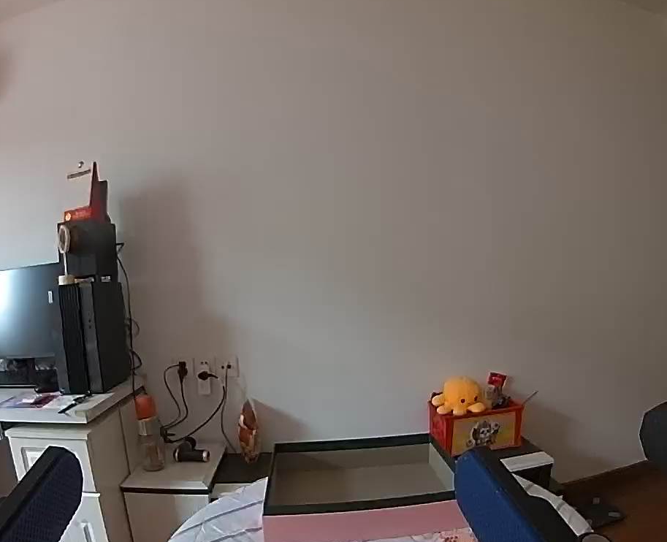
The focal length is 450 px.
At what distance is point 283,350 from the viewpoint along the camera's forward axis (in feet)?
5.402

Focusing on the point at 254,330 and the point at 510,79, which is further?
the point at 510,79

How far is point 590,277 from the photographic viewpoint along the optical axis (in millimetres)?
1791

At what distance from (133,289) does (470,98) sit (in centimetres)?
160.5

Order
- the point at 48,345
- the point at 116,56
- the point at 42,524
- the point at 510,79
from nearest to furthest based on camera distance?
1. the point at 42,524
2. the point at 48,345
3. the point at 116,56
4. the point at 510,79

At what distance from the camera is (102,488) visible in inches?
42.67

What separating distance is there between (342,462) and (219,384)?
0.988 meters

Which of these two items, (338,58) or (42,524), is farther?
(338,58)

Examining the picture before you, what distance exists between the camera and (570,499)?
1667mm

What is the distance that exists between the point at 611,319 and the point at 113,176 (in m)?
2.245

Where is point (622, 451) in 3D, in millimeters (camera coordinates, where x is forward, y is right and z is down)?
(1769, 1481, 825)

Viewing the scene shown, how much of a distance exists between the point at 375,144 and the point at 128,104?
3.369 ft

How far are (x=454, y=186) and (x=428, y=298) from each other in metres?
0.462

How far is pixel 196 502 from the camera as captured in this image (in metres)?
1.215

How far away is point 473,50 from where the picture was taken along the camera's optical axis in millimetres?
1816

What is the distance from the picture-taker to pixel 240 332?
1.636 meters

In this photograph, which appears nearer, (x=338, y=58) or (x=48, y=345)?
(x=48, y=345)

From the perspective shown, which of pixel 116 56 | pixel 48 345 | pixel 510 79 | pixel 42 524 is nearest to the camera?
pixel 42 524

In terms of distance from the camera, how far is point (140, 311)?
1.604 meters

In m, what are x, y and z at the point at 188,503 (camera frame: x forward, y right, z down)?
(1.213, -0.437, 0.723)

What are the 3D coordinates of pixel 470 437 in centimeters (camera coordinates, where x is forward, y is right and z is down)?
(147.8, 50.3, 57.3)

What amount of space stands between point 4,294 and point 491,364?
195.5cm

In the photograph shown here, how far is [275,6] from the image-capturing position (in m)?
1.746
